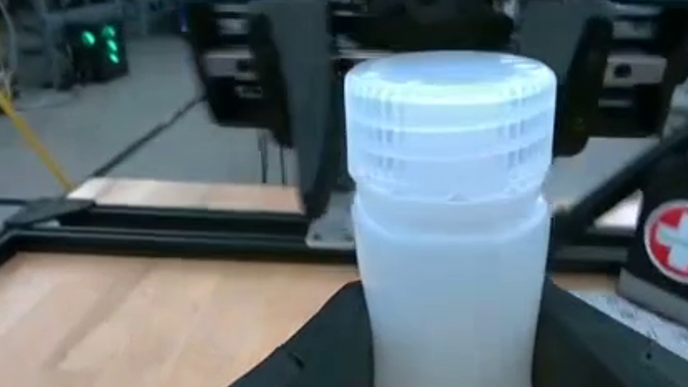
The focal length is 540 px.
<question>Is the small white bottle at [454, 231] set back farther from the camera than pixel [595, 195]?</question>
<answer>nope</answer>
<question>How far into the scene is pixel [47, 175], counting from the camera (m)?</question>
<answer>Somewhere near 2.866 meters.</answer>
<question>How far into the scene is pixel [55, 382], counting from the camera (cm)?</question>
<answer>I'd estimate 38.2 centimeters.</answer>
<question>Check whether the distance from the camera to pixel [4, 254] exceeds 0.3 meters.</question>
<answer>yep</answer>
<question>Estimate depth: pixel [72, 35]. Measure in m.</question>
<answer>4.473 meters.</answer>
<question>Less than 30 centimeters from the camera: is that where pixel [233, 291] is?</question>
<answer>nope</answer>
